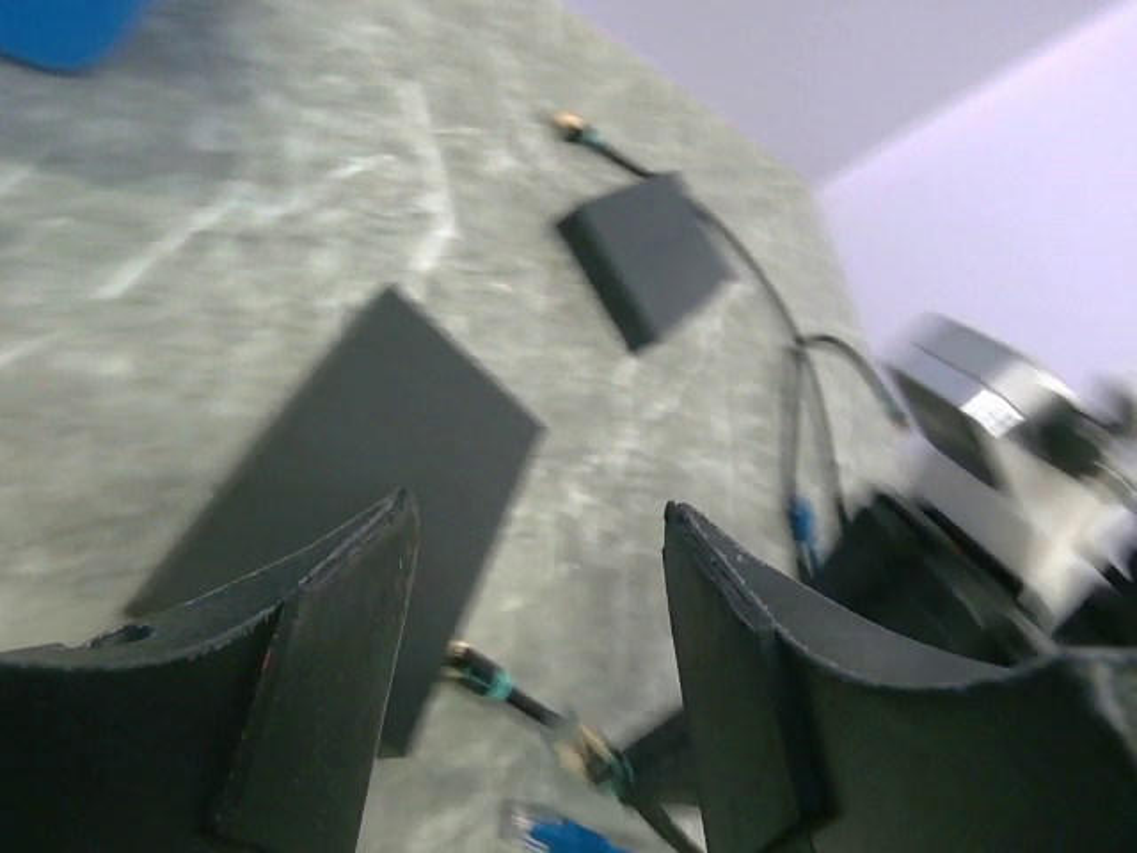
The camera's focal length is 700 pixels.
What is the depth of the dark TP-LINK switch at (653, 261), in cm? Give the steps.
Actual size ≈ 9.5 cm
Edge pixels: (612, 193), (686, 315)
Size in pixels = √((686 − 612)² + (315 − 193)²) = 143 px
Depth = focal length × actual size ÷ size in pixels = 700 × 9.5 ÷ 143 = 46.5 cm
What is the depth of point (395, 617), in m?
0.14
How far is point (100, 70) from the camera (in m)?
0.26
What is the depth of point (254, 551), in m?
0.22
